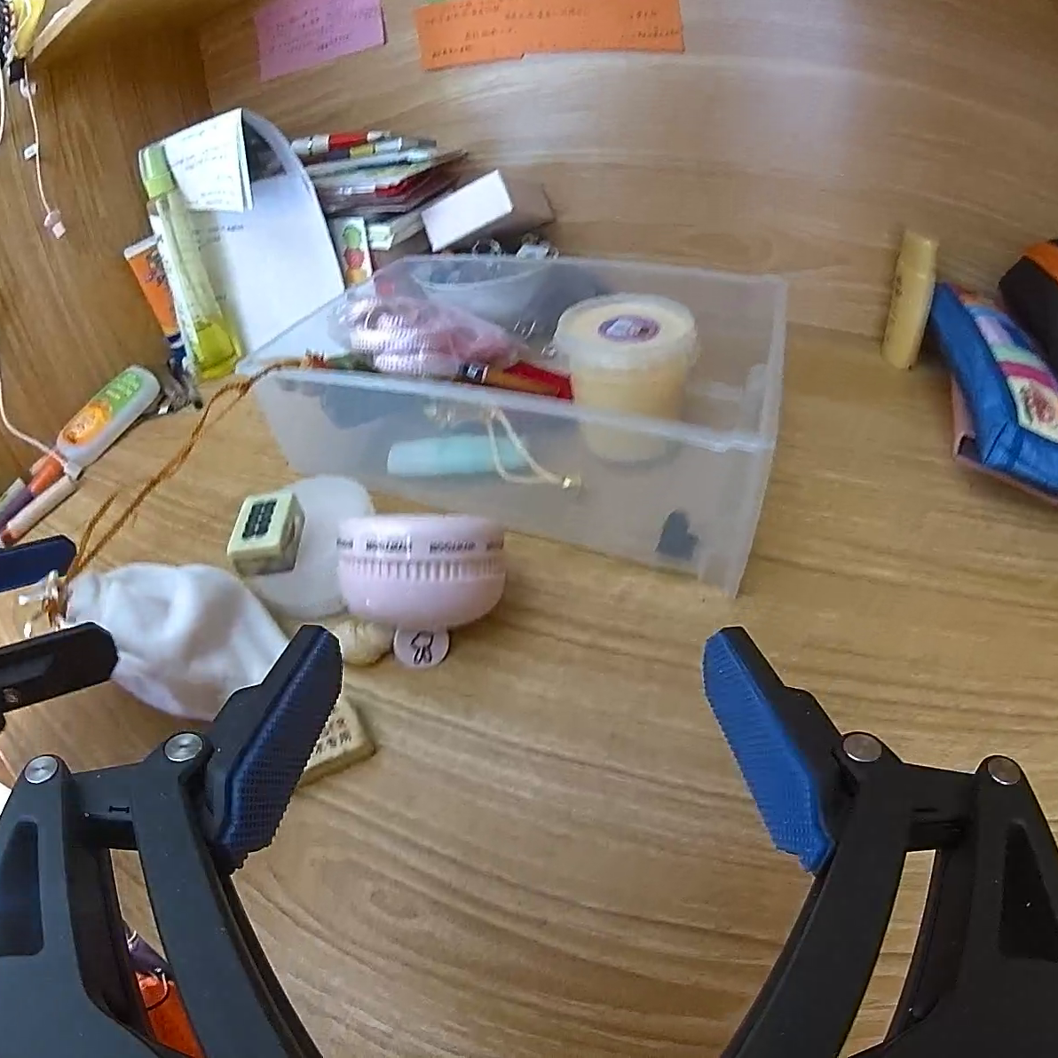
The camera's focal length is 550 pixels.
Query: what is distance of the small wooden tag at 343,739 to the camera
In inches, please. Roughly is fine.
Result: 7 in
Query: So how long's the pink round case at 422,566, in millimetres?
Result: 58 mm
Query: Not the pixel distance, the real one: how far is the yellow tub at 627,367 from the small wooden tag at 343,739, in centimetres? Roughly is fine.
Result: 18 cm
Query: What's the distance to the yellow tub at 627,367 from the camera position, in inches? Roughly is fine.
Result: 9 in
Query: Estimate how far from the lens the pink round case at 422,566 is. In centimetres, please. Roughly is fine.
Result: 17 cm
